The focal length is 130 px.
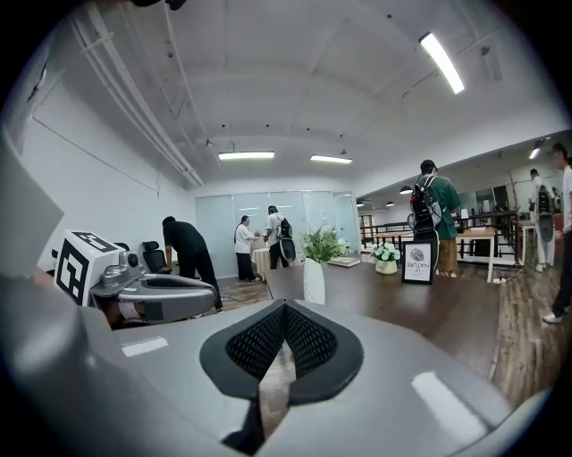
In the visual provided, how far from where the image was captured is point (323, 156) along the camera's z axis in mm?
2992

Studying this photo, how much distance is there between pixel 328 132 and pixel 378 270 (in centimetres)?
391.4

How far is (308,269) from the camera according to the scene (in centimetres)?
41.5

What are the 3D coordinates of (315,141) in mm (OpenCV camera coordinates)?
(826, -2501, 3312)

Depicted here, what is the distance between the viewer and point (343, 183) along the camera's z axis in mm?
4626

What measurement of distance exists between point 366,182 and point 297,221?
2.77 metres

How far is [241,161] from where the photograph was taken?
358.0cm

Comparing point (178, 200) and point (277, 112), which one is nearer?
point (277, 112)

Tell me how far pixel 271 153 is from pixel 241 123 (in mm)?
1064

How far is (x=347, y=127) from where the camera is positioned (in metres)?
2.93

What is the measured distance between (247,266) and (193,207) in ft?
7.36

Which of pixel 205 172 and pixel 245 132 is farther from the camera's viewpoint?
pixel 205 172

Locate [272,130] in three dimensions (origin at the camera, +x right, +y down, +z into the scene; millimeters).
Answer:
(-355, -2533, 2934)

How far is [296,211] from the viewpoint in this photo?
407.2 centimetres

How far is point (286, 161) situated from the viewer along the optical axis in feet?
13.51

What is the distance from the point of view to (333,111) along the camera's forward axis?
7.946 ft

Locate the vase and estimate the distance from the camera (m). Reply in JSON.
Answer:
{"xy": [313, 281], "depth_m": 0.407}

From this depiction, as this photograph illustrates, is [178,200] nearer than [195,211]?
Yes
